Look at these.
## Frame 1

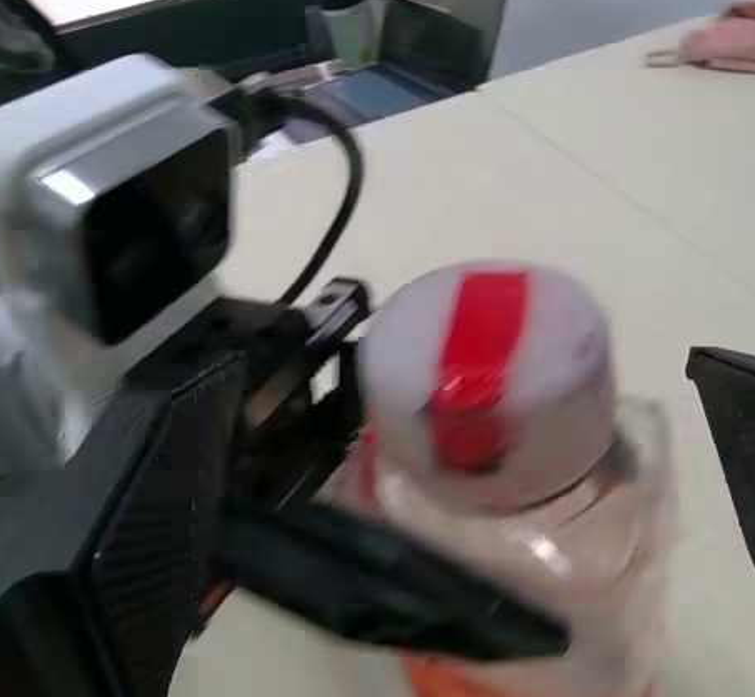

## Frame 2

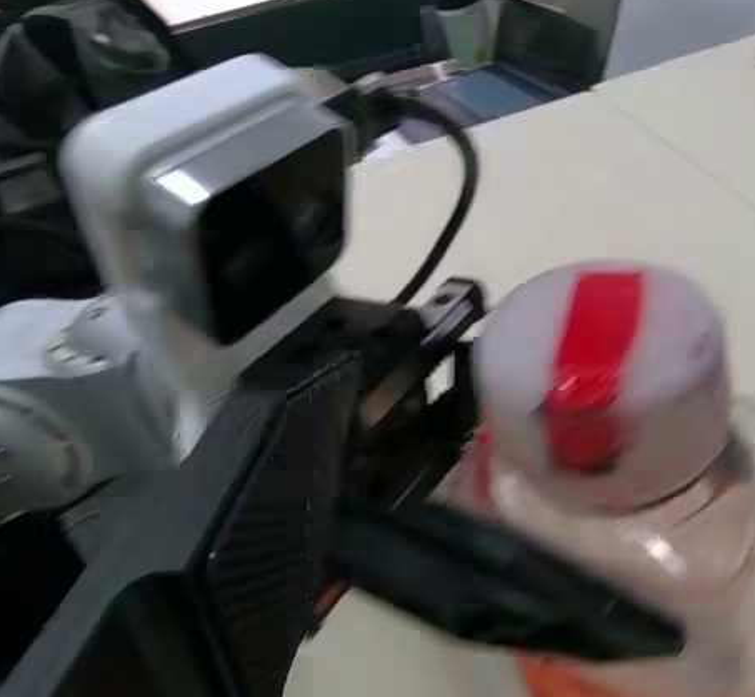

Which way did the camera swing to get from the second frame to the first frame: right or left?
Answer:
right
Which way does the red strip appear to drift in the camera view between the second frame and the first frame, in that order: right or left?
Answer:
left
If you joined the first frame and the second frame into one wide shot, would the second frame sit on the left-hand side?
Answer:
yes
